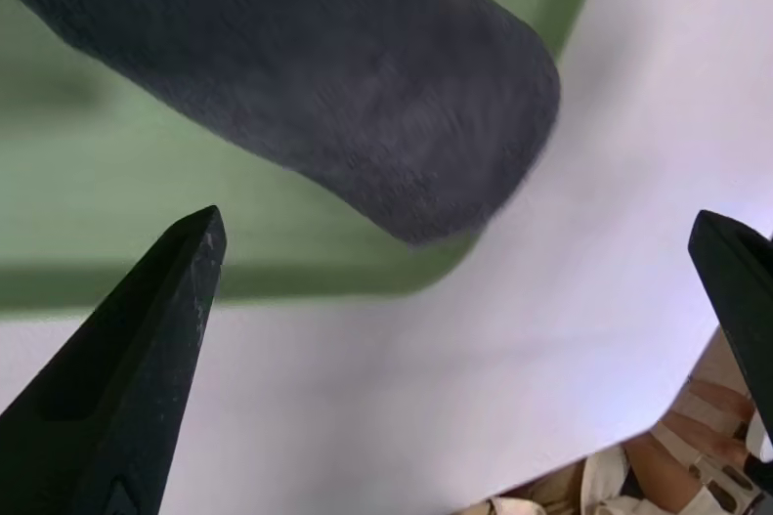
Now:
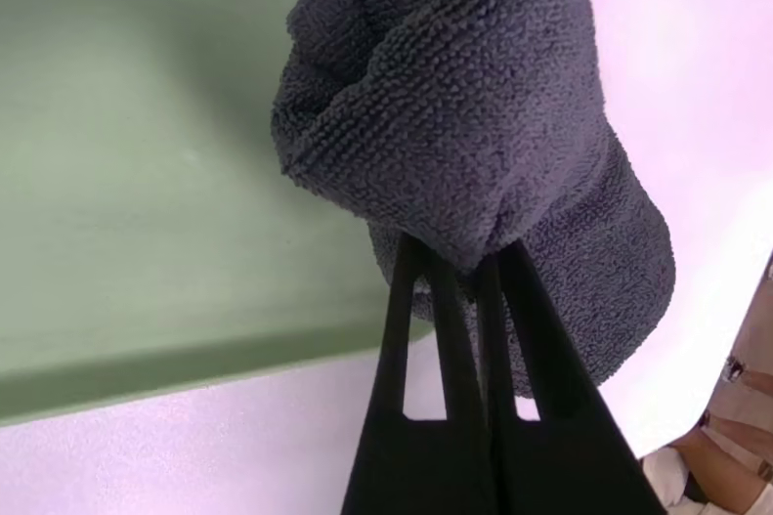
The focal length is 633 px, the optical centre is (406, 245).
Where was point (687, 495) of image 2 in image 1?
[625, 491]
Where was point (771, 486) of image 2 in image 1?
[705, 488]
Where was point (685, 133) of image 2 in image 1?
[704, 116]
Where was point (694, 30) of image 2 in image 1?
[734, 6]
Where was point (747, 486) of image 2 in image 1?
[683, 486]
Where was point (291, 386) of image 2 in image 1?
[270, 324]
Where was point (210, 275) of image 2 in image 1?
[198, 179]
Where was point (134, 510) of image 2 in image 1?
hidden
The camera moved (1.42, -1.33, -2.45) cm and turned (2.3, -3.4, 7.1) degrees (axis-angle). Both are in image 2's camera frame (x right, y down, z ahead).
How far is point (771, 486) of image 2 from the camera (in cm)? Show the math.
Match in image 1: (705, 488)
Lens distortion: small
With the camera's turn undone = (705, 488) rotated by (-2.3, 3.4, -7.1) degrees = (789, 483)
Shift in x = 789 - 771 = 18 px
Pixels from centre = 789 - 406 = 383 px
Depth = (focal length * move right - pixels from centre * move ahead) / shift = (633 * 1.42 - 383 * (-2.45)) / 18 = (898.86 - (-938.35)) / 18 = 1837.21 / 18 = 102.1 cm
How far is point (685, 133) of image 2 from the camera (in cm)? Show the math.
Match in image 1: (704, 116)
Lens distortion: small
With the camera's turn undone = (704, 116) rotated by (-2.3, 3.4, -7.1) degrees = (731, 100)
Shift in x = 731 - 685 = 46 px
Pixels from centre = 731 - 406 = 325 px
Depth = (focal length * move right - pixels from centre * move ahead) / shift = (633 * 1.42 - 325 * (-2.45)) / 46 = (898.86 - (-796.25)) / 46 = 1695.11 / 46 = 36.9 cm
